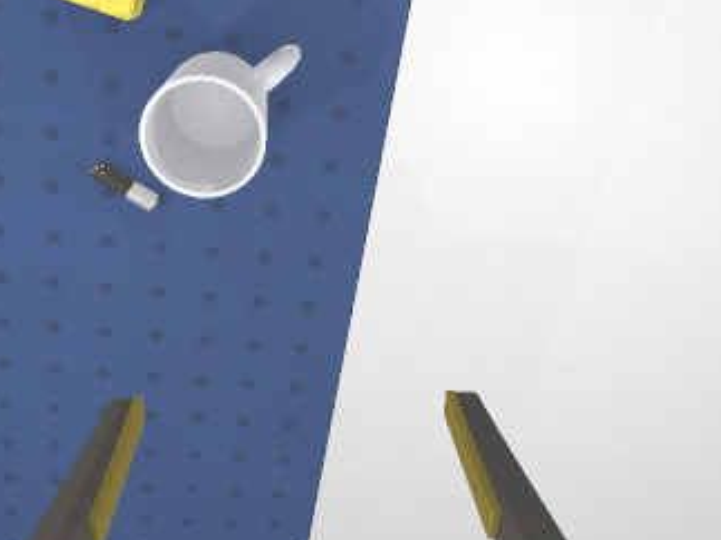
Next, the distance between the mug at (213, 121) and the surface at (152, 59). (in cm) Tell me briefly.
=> I get 6.0 cm.
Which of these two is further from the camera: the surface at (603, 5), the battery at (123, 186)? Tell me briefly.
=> I'd go with the surface at (603, 5).
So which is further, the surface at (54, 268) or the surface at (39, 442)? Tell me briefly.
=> The surface at (39, 442), I'd say.
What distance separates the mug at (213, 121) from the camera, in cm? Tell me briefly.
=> 43.6 cm or so.
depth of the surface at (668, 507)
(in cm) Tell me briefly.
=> Somewhere near 203.9 cm.
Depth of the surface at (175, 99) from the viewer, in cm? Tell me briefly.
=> The depth is 42.5 cm.
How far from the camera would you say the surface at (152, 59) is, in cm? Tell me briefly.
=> Close to 41.4 cm.
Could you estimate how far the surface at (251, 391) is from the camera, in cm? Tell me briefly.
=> I'd say 55.3 cm.
